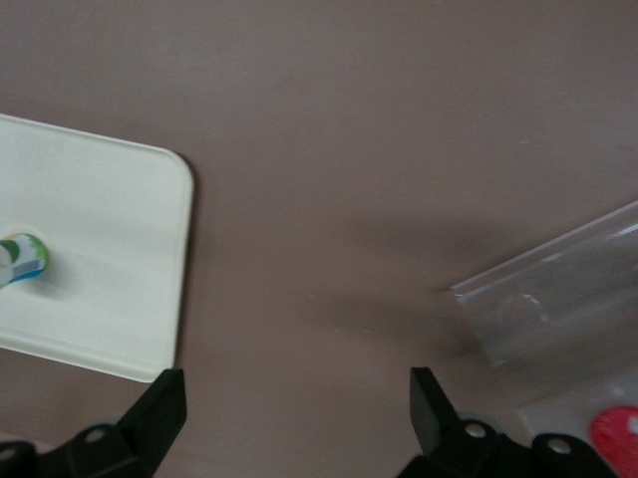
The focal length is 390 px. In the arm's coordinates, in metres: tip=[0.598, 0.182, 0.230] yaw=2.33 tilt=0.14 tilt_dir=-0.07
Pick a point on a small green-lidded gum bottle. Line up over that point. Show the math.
Small green-lidded gum bottle: pixel (23, 251)
Going straight down, the gripper lands at: (339, 239)
Offset right in the picture ≈ -0.329 m
Offset up in the picture ≈ -0.009 m
Picture right, in the arm's axes = (cos(yaw), sin(yaw)) = (cos(2.33), sin(2.33)) = (-0.688, 0.725)
Picture up, in the arm's axes = (-sin(yaw), cos(yaw)) = (-0.725, -0.688)
Move = offset right * picture right + offset up * picture up = -0.329 * (-0.688, 0.725) + (-0.009) * (-0.725, -0.688) = (0.233, -0.232) m
New position = tip + move = (0.598, 0.182) + (0.233, -0.232) = (0.831, -0.050) m
Distance to move = sqrt(0.233^2 + (-0.232)^2) = 0.329 m
Lined up to begin with (within 0.02 m)? 0.329 >= 0.02, so no
